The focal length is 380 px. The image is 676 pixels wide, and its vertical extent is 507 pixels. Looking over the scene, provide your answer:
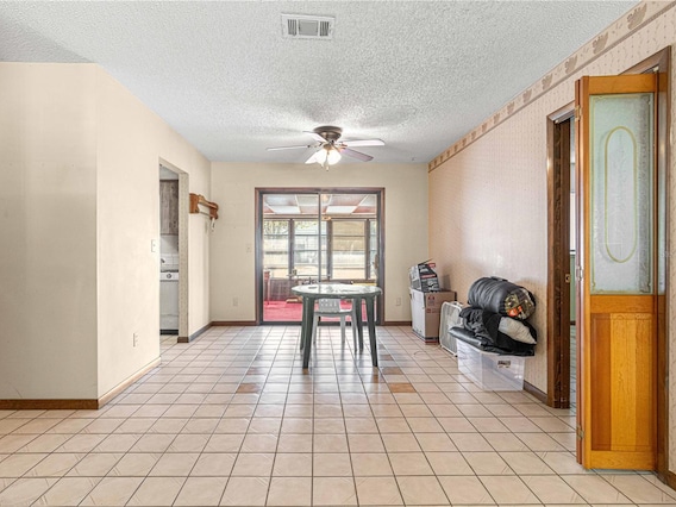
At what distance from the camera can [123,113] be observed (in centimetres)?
313

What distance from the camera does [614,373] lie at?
2.10m

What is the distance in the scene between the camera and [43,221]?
8.83 feet

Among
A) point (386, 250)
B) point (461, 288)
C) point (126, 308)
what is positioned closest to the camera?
point (126, 308)

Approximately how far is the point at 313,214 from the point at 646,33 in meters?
4.63

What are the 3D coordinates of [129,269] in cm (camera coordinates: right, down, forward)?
(-181, 14, 324)

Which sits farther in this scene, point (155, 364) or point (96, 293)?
point (155, 364)

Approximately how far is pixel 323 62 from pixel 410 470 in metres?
2.68

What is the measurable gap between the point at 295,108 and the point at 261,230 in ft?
8.70

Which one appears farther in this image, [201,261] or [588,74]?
[201,261]

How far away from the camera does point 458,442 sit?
7.79 feet

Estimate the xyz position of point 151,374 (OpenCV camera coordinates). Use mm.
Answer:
(-1768, 1145, 3550)

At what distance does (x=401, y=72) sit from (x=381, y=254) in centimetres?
345

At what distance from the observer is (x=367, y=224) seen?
6.31 m

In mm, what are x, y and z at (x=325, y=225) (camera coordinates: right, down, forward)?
(-208, -456, 6192)

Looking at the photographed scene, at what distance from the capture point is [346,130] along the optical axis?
4321mm

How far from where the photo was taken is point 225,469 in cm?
202

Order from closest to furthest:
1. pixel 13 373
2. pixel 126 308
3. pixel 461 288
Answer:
1. pixel 13 373
2. pixel 126 308
3. pixel 461 288

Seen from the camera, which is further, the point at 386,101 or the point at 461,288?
the point at 461,288

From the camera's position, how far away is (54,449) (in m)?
2.20

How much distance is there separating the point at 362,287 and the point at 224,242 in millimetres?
2689

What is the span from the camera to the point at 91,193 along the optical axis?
108 inches

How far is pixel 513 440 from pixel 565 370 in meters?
0.91
